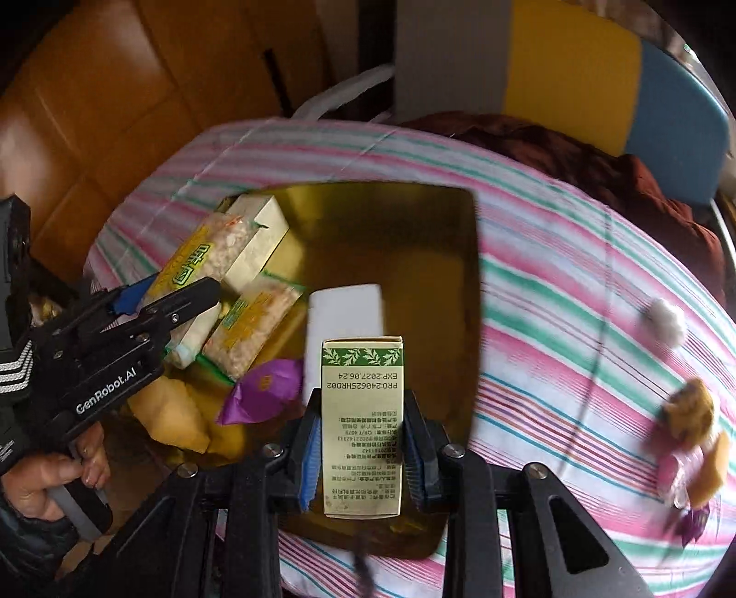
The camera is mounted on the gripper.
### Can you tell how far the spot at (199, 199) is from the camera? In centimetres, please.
39.9 cm.

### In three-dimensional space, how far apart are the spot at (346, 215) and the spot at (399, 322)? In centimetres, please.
13.6 cm.

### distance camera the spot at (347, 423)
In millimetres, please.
98 mm.

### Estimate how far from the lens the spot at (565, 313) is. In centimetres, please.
20.9 cm.

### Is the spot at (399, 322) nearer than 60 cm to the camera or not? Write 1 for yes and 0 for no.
1

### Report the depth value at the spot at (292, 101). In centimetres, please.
92.2 cm.

